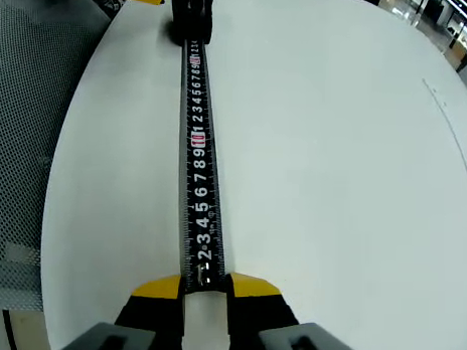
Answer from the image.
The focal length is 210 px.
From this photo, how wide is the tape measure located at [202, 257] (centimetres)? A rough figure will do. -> 2 cm.
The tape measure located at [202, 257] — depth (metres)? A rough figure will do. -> 0.12 m.
